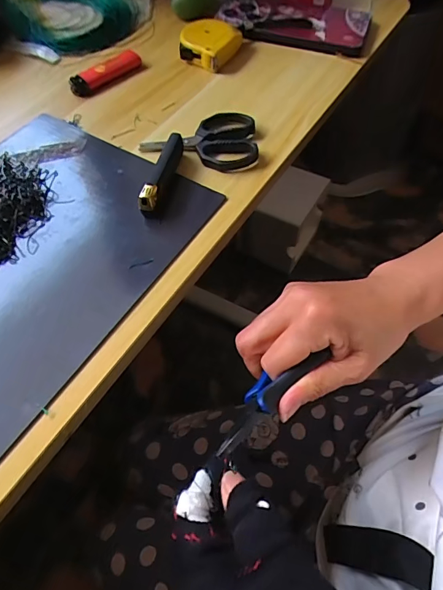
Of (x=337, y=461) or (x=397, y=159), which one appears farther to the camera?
(x=397, y=159)

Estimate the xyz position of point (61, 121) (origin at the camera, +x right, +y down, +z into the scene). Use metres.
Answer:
(-0.145, -0.158, 0.377)

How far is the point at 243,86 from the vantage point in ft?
1.339

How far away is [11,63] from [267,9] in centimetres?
27.9

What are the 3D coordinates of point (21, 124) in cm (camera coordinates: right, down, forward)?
(-18.3, -15.6, 37.9)

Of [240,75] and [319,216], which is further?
[319,216]

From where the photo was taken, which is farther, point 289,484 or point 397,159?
point 397,159

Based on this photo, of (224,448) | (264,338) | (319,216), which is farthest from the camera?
(319,216)

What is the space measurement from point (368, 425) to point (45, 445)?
36.0 centimetres

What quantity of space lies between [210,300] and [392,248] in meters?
0.654

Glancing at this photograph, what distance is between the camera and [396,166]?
149.0 cm

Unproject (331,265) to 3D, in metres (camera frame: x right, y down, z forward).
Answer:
(0.366, -0.099, 1.377)

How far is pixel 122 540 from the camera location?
467mm

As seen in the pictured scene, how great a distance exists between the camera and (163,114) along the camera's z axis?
384 mm

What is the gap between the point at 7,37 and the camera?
0.445 m

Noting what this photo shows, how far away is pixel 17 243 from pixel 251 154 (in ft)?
0.638

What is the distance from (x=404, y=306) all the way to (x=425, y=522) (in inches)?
6.65

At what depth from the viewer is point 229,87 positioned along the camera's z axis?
406 mm

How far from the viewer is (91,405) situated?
0.247 m

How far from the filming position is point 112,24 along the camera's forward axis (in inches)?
18.13

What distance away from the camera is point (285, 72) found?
0.430m

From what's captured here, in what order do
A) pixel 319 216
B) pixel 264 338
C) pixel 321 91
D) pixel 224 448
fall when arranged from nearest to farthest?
pixel 224 448
pixel 264 338
pixel 321 91
pixel 319 216

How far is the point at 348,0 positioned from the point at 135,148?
0.415 metres
